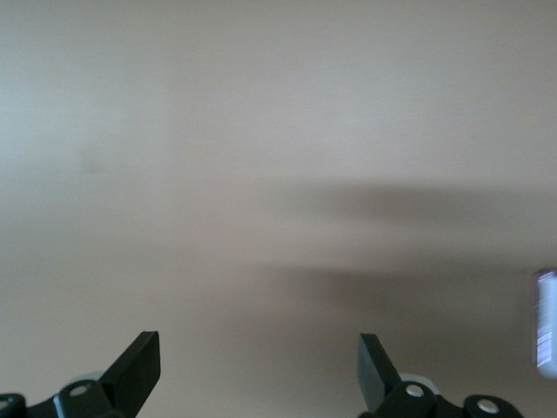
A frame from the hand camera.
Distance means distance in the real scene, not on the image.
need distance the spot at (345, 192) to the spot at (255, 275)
Around 124 mm.
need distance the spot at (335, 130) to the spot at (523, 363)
Around 259 mm.
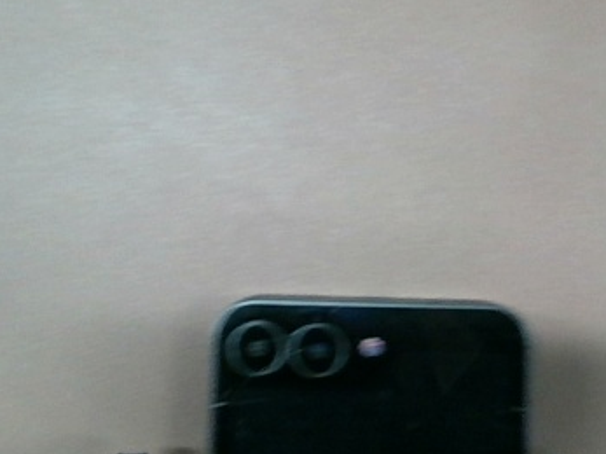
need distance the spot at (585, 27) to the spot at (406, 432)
Around 107 mm.
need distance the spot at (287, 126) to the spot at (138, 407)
Around 75 mm.
